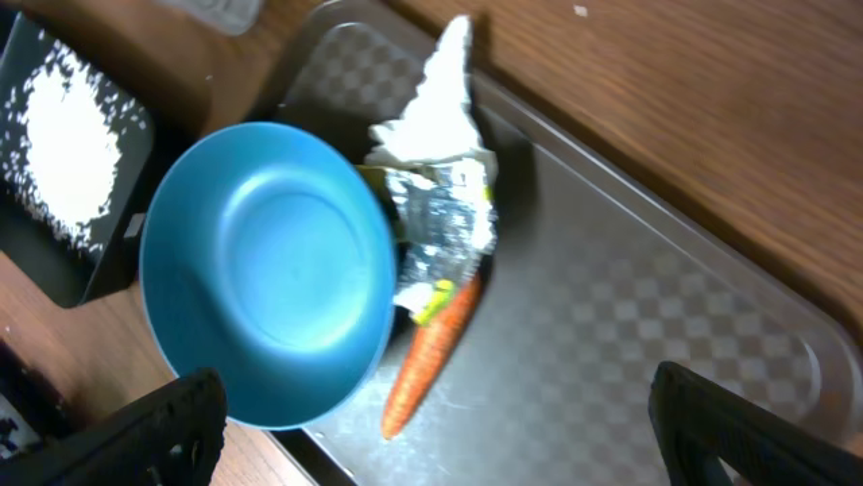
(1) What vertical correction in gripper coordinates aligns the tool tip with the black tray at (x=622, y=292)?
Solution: down by 7 centimetres
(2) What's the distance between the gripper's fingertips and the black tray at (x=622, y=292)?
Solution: about 21 centimetres
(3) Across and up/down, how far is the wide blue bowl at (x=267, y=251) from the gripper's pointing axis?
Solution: left by 12 centimetres, then down by 7 centimetres
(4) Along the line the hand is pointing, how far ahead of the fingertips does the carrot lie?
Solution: about 15 centimetres
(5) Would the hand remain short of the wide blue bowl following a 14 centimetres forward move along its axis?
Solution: yes
